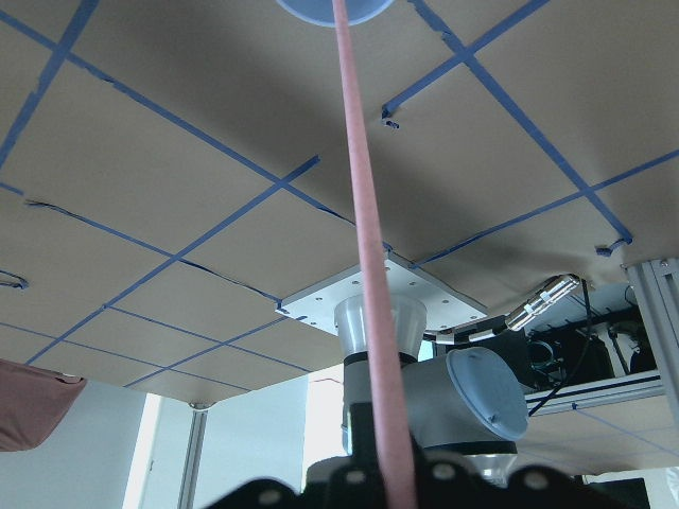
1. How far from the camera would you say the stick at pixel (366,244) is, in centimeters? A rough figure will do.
16 cm
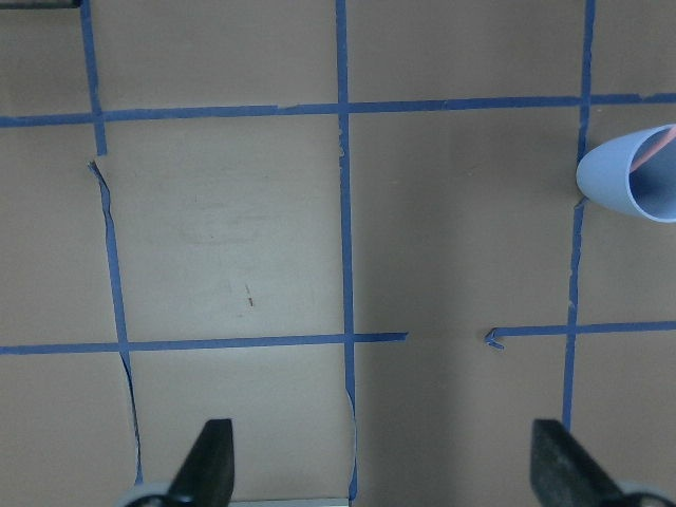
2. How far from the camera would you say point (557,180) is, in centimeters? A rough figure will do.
50 cm
